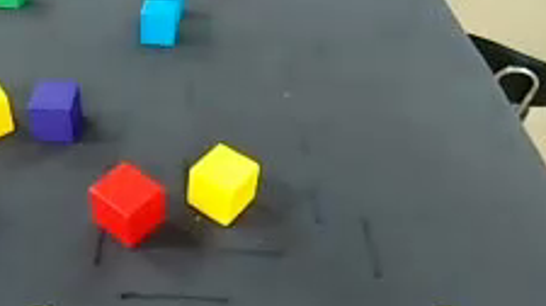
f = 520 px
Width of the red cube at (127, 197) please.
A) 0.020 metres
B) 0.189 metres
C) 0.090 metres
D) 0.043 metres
D) 0.043 metres
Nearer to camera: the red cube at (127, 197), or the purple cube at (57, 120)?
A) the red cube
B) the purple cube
A) the red cube
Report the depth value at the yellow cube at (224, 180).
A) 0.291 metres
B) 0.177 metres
A) 0.291 metres
